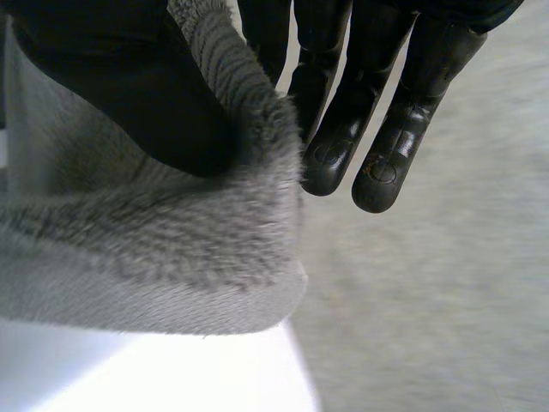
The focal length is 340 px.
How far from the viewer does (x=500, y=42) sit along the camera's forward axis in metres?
0.589

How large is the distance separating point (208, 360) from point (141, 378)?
12.3cm

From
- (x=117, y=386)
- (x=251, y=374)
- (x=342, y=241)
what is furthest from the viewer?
(x=342, y=241)

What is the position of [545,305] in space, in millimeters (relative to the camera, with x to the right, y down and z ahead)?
(485, 182, 592)

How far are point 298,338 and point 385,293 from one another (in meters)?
0.220

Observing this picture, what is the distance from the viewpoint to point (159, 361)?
40.4 cm

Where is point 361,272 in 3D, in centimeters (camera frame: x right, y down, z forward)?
(18.7, 14.4, 70.1)

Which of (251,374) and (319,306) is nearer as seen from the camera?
(251,374)

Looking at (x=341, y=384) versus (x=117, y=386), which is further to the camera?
(x=341, y=384)

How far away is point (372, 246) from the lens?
69.0 cm

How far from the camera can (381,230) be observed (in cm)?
68.2

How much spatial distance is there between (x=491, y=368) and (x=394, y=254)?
27.2 cm

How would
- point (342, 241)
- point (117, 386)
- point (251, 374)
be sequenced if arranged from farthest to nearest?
point (342, 241)
point (251, 374)
point (117, 386)

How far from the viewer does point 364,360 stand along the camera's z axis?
0.709 metres

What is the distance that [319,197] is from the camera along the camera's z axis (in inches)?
28.54

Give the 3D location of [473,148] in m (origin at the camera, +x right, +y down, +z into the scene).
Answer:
(0.371, -0.099, 0.615)

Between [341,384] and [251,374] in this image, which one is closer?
[251,374]

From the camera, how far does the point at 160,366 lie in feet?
1.320

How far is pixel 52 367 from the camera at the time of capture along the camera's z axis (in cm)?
30.4

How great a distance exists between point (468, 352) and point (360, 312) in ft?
0.690

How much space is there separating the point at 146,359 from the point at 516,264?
2.065ft

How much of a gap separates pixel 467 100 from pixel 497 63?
0.253 feet

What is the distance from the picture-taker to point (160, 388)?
390 millimetres
